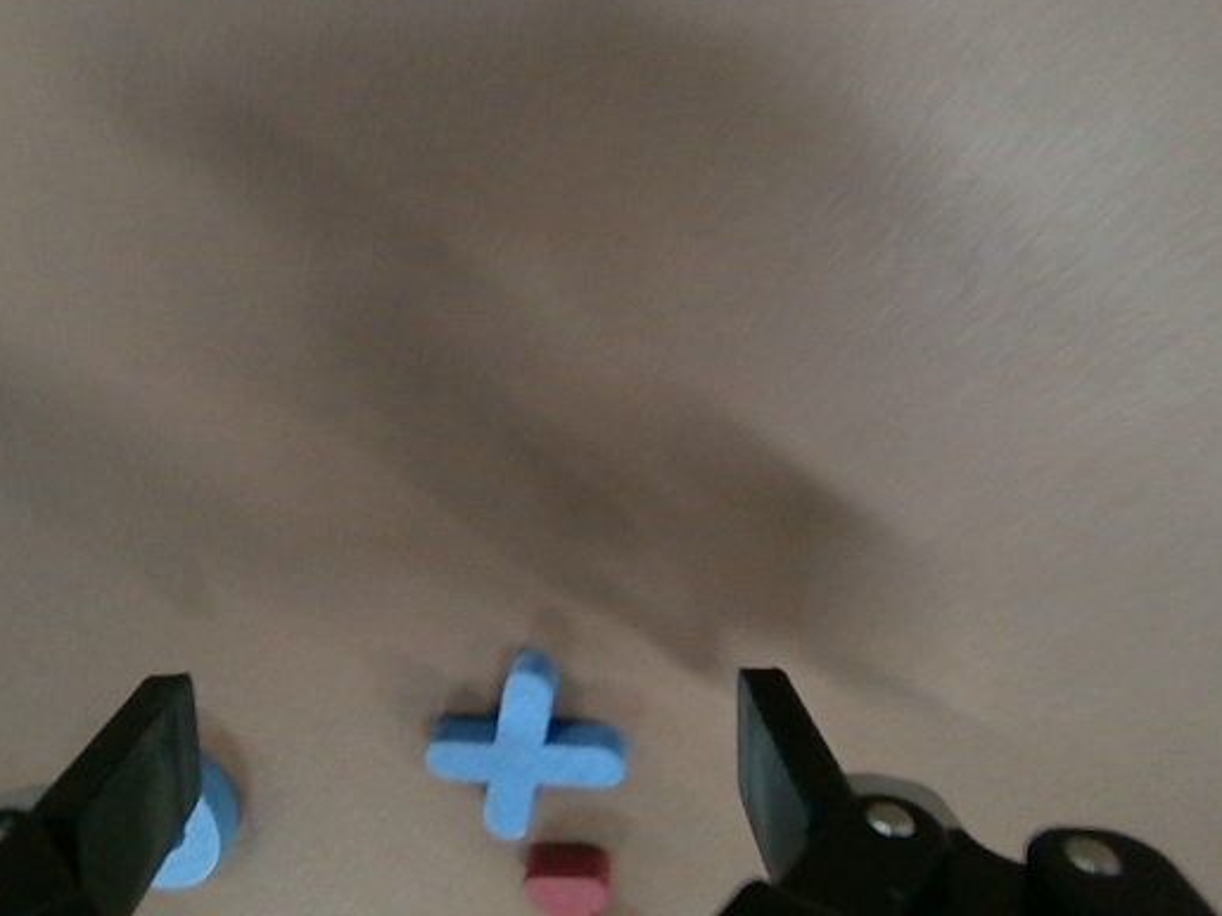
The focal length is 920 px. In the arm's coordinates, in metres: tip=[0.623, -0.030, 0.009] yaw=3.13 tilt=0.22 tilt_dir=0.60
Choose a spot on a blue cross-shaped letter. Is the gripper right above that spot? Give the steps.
Blue cross-shaped letter: pixel (527, 746)
Spot straight below the gripper: (486, 641)
Error right in the image ≈ 0.009 m
Error up in the image ≈ -0.018 m
Image right, in the arm's axes = (cos(yaw), sin(yaw)) = (cos(3.13), sin(3.13)) = (-1.000, 0.012)
Image up, in the arm's axes = (-sin(yaw), cos(yaw)) = (-0.012, -1.000)
Move = error right * image right + error up * image up = 0.009 * (-1.000, 0.012) + (-0.018) * (-0.012, -1.000) = (-0.009, 0.018) m
New position = tip + move = (0.623, -0.030) + (-0.009, 0.018) = (0.614, -0.012) m
Distance to move = sqrt((-0.009)^2 + 0.018^2) = 0.02012 m
Lined up (within 0.02 m)? 0.02012 >= 0.02, so no
